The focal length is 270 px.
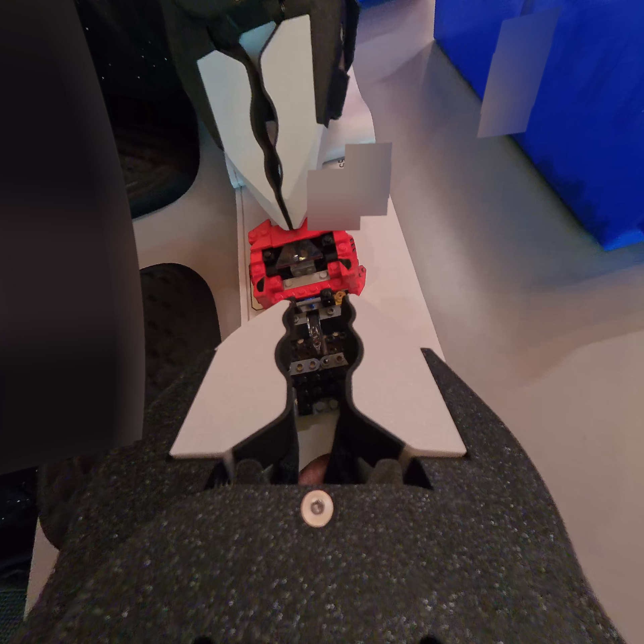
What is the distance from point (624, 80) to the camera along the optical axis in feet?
0.389

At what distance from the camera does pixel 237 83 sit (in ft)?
0.459

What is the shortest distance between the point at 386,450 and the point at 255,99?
6.89 inches

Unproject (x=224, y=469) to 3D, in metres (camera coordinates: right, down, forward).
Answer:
(-0.023, 0.034, 0.063)

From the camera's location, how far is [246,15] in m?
0.132

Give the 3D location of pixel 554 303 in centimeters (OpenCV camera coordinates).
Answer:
(13.9, -1.1, 16.1)

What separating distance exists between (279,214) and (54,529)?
225 mm

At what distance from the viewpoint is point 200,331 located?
0.612ft

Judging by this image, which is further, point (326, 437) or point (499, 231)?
point (499, 231)

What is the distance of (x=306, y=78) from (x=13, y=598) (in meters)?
0.408

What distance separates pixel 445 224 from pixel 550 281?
0.244 ft

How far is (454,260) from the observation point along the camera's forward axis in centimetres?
18.4

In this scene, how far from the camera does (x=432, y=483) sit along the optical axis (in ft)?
0.187

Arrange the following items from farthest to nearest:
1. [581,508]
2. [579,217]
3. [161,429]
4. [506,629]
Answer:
[579,217] → [581,508] → [161,429] → [506,629]

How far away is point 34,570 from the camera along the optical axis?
0.552ft

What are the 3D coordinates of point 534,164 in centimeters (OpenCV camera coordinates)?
(14.9, -11.0, 19.0)

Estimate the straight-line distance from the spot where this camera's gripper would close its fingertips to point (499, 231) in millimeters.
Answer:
139

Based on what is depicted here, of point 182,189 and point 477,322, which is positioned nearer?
point 477,322

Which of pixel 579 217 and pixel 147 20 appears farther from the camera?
pixel 147 20

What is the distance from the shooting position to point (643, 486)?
4.95 inches

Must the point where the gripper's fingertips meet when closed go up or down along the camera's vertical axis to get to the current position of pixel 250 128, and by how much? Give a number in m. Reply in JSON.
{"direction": "up", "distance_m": 0.095}

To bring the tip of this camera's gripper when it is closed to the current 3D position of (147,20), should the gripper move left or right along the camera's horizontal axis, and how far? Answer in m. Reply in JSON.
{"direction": "left", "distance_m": 0.135}

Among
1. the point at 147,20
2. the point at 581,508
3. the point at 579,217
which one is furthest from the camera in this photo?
the point at 147,20

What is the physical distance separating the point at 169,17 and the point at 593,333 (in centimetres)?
28.0

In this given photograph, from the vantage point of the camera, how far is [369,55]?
0.908 feet

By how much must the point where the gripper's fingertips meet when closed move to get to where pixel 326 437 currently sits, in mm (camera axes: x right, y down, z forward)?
(4, 79, 18)

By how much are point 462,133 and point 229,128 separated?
184mm
